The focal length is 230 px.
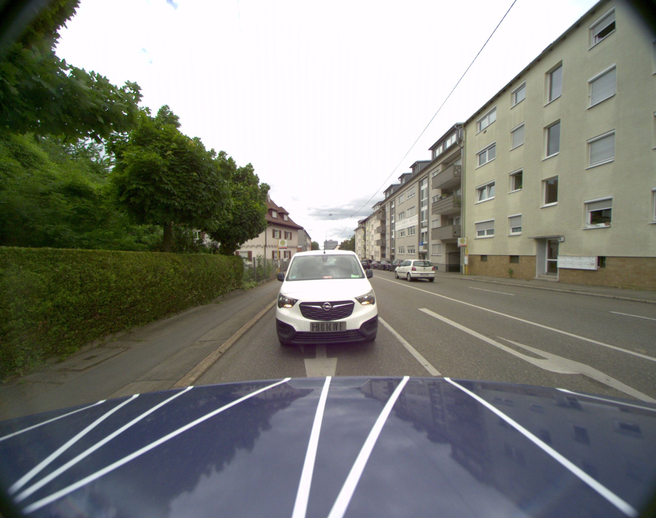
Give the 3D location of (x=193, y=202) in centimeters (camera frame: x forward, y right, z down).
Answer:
(564, -333, -146)

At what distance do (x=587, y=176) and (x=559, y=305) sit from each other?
8.11m

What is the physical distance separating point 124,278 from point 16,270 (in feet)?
4.61

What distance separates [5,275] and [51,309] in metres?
0.60

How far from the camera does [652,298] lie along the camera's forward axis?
27.9 ft

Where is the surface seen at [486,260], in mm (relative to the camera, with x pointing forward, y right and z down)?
(18486, 12622, -101)

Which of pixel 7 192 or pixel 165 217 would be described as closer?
pixel 165 217

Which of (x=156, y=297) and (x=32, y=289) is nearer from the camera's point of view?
(x=32, y=289)

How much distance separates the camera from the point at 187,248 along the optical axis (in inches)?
415

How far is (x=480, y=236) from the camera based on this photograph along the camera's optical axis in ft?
67.7

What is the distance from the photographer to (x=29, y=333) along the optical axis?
2.89 meters

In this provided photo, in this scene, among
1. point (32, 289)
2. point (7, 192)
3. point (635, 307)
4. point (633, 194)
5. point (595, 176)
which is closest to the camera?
point (32, 289)

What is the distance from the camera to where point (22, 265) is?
2958 millimetres

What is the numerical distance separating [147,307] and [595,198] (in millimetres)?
17937

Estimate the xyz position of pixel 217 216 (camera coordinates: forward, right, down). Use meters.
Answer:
(6.99, -3.41, -1.38)

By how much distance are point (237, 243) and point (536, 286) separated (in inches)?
611

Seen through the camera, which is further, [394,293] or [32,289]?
[394,293]

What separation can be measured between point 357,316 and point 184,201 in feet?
16.2

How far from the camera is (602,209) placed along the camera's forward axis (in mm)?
10732

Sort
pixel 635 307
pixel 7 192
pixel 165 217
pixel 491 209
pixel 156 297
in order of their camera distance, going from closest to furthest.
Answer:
pixel 156 297, pixel 165 217, pixel 7 192, pixel 635 307, pixel 491 209

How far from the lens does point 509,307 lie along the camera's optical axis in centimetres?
743

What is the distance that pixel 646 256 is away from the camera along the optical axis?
9208mm

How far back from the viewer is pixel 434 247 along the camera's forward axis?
1064 inches
